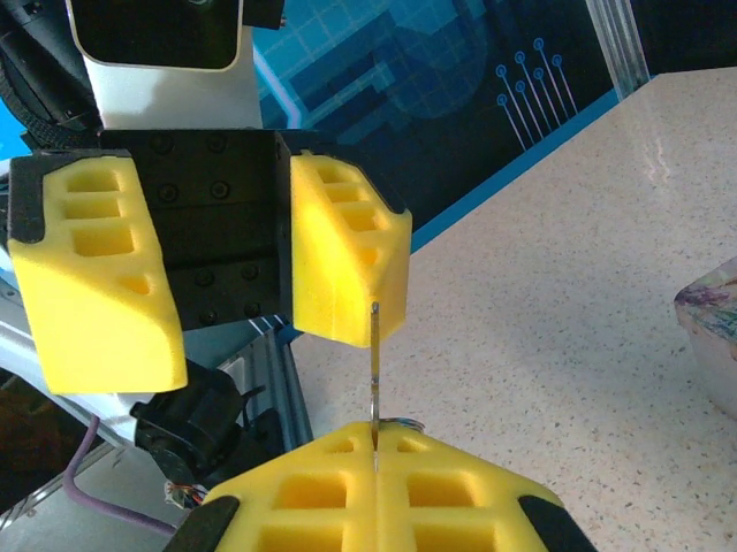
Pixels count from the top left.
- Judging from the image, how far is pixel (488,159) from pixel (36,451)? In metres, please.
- Around 2.195 meters.
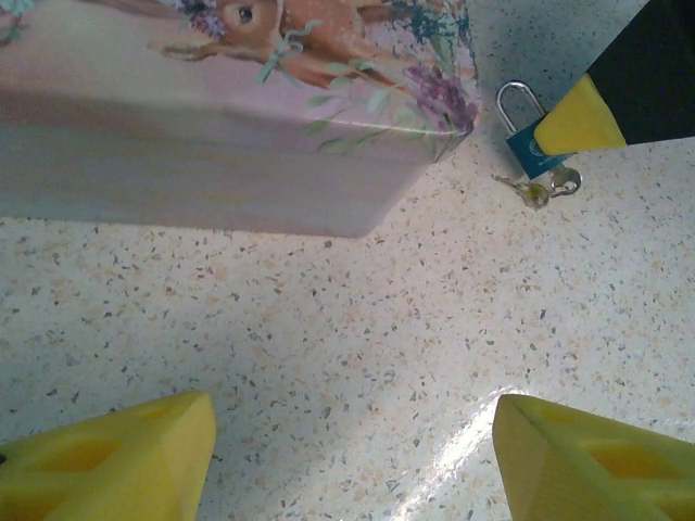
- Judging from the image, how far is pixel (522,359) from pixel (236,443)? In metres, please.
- Around 0.132 meters.
